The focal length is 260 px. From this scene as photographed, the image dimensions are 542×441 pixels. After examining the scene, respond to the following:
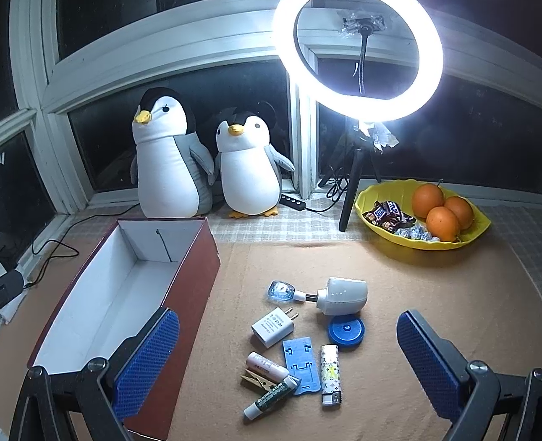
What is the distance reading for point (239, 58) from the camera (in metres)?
0.437

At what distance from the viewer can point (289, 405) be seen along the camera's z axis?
0.249 m

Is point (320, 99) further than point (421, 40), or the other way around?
point (320, 99)

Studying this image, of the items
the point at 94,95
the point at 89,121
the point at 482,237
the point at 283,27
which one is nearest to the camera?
the point at 283,27

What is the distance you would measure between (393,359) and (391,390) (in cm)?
4.5

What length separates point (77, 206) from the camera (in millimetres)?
669

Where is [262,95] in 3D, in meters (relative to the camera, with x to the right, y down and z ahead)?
(-0.021, -0.272, 0.517)

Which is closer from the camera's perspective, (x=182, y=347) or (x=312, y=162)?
(x=182, y=347)

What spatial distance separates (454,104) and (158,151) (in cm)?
66.9

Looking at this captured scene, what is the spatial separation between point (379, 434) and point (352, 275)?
25.3 cm

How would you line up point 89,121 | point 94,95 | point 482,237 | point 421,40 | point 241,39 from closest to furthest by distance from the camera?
point 421,40, point 241,39, point 482,237, point 94,95, point 89,121

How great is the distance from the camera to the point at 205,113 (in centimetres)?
55.0

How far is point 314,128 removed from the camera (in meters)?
0.512

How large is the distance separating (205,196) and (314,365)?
1.331 feet

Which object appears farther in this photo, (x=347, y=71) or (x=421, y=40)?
(x=347, y=71)

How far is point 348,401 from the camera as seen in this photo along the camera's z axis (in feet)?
0.797

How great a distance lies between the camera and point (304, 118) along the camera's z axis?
490 mm

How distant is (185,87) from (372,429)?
69.4cm

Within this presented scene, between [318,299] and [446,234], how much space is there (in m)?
0.281

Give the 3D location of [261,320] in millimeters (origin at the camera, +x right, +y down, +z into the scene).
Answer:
(-13, 133, 330)

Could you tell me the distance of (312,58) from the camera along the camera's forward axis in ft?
1.377

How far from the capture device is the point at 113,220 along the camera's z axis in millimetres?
614

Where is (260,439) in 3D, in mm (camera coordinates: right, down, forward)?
(-17, 245, 215)
